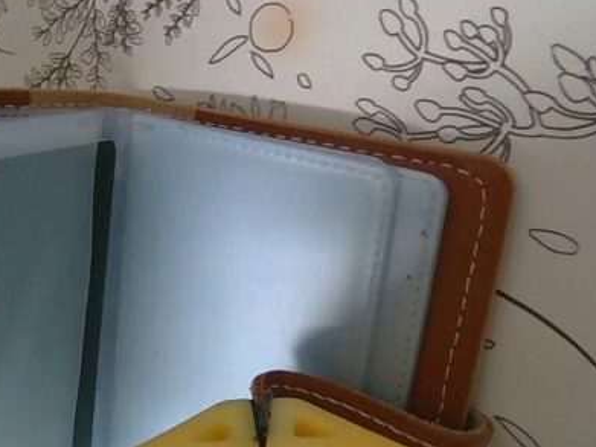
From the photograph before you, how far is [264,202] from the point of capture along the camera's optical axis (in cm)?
10.5

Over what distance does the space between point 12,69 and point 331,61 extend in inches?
3.36

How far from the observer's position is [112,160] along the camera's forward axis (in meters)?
0.116

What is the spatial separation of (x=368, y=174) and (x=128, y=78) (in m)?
0.059

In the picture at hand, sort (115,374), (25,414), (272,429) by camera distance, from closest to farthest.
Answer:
1. (272,429)
2. (25,414)
3. (115,374)

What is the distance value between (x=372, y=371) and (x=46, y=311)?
0.061 meters

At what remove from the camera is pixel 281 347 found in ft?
0.357

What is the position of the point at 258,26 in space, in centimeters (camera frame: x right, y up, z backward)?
(-0.7, 3.6, -10.7)

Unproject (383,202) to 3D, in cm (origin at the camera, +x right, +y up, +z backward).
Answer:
(1.3, 0.3, -9.6)

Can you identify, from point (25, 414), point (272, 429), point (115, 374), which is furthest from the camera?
point (115, 374)

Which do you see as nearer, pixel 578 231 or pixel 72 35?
pixel 578 231

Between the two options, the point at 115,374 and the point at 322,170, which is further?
the point at 115,374

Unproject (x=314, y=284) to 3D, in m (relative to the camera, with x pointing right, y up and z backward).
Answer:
(0.003, -0.010, -0.103)

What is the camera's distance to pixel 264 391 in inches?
3.87

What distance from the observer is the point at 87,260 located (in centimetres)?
12.0

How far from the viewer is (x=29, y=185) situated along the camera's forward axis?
98 millimetres

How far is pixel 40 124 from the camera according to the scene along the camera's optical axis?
0.318 feet

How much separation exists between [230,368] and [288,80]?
0.055 metres

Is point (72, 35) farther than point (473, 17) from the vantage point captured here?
Yes

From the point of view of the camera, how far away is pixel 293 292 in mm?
106

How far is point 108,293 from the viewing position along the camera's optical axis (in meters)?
0.126

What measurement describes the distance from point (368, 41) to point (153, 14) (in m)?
0.047

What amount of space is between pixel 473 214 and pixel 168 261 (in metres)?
0.058
